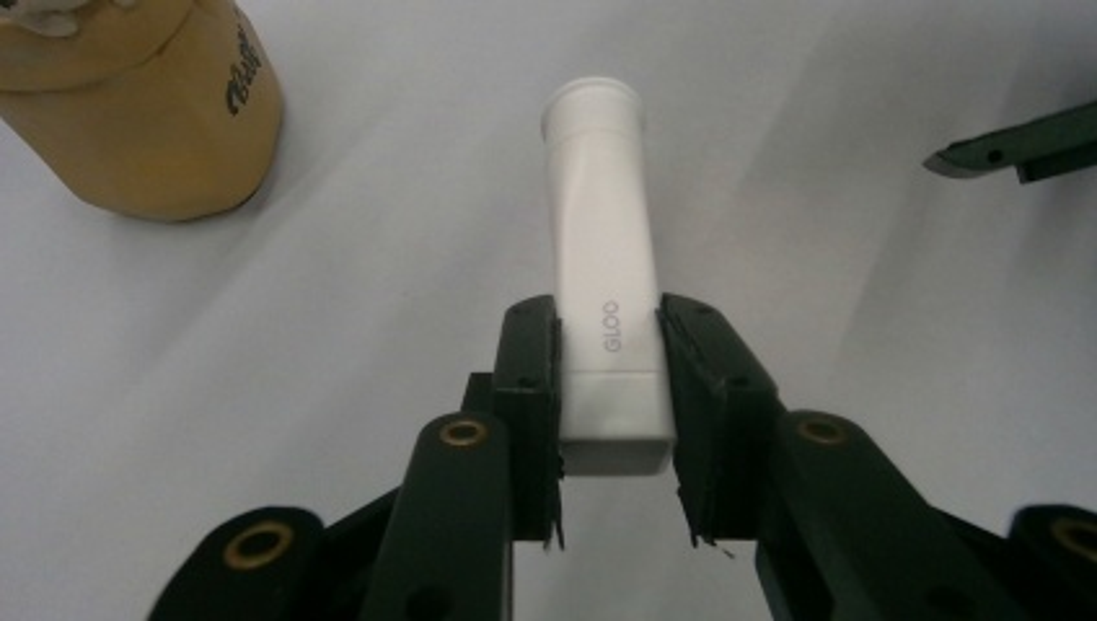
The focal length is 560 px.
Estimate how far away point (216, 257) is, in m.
0.196
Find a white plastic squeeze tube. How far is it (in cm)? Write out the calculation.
Location: (601, 298)
Edge pixels: (558, 280), (656, 274)
Apparent size = sqrt((656 - 558)^2 + (280 - 274)^2) = 98 px
Physical size: about 1.6 cm
Depth = focal length * physical size / apparent size = 560 * 1.6 / 98 = 9.1 cm
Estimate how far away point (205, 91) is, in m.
0.170
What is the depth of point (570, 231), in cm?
9.6
